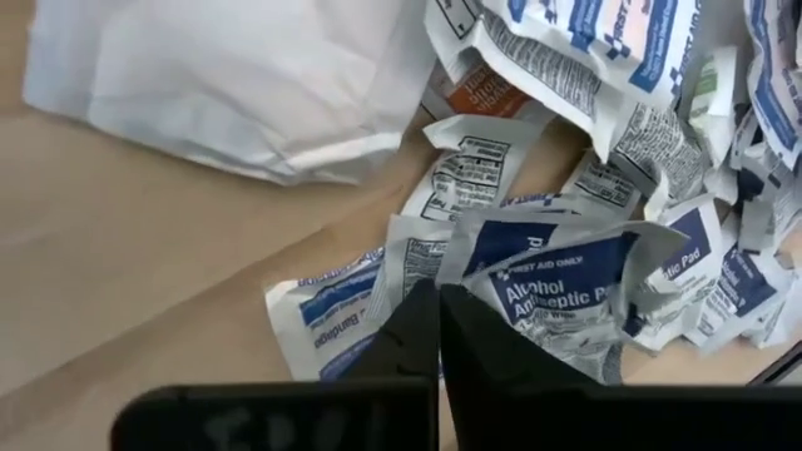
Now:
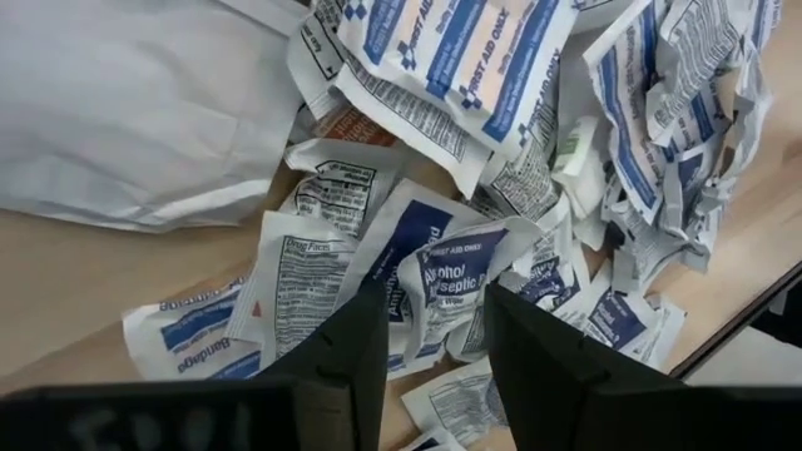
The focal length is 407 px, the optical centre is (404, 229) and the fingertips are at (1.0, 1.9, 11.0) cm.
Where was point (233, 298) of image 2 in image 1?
[362, 275]
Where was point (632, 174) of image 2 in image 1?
[770, 112]
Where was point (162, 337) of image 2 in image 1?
[300, 313]
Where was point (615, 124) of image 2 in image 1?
[761, 50]
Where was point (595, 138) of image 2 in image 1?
[737, 70]
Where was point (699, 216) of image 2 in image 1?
out of view
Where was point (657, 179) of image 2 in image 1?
[799, 116]
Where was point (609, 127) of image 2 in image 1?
[751, 55]
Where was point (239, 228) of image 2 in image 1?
[365, 188]
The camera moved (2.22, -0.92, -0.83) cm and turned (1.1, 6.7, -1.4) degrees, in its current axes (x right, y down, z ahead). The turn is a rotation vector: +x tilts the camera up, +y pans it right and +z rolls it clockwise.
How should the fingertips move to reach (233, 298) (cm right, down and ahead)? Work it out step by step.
In image 1: (362, 275)
Lens distortion: small
Corrected for the turn = (362, 275) rotated by (-1.1, -6.7, 1.4) degrees = (312, 282)
Disparity in x = 312 - 233 = 79 px
Pixels from centre = 312 - 404 = -92 px
Depth = (focal length · move right - pixels from centre · move ahead) / disparity = (407 · 2.22 - (-92) · (-0.83)) / 79 = (903.54 - 76.36) / 79 = 827.18 / 79 = 10.5 cm
Right of the camera = (x - centre x) · depth / focal length = (233 - 404) · 10.5 / 407 = -4.4 cm
Down from the camera = (y - centre y) · depth / focal length = (298 - 229) · 10.5 / 407 = 1.8 cm
Offset = (right, down, depth) - fingertips = (-4.4, 1.8, 10.5) - (1.0, 1.9, 11.0) = (-5.4, -0.1, -0.5) cm
Would the fingertips close on that exact spot? no
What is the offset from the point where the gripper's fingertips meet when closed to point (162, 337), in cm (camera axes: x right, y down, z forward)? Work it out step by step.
In image 1: (300, 313)
Lens distortion: small
Corrected for the turn = (300, 313) rotated by (-1.1, -6.7, 1.4) degrees = (245, 321)
Disparity in x = 245 - 162 = 83 px
Pixels from centre = 245 - 404 = -159 px
Depth = (focal length · move right - pixels from centre · move ahead) / disparity = (407 · 2.22 - (-159) · (-0.83)) / 83 = (903.54 - 131.97) / 83 = 771.57 / 83 = 9.3 cm
Right of the camera = (x - centre x) · depth / focal length = (162 - 404) · 9.3 / 407 = -5.5 cm
Down from the camera = (y - centre y) · depth / focal length = (337 - 229) · 9.3 / 407 = 2.5 cm
Offset = (right, down, depth) - fingertips = (-5.5, 2.5, 9.3) - (1.0, 1.9, 11.0) = (-6.5, 0.6, -1.7) cm
Would the fingertips close on that exact spot? no
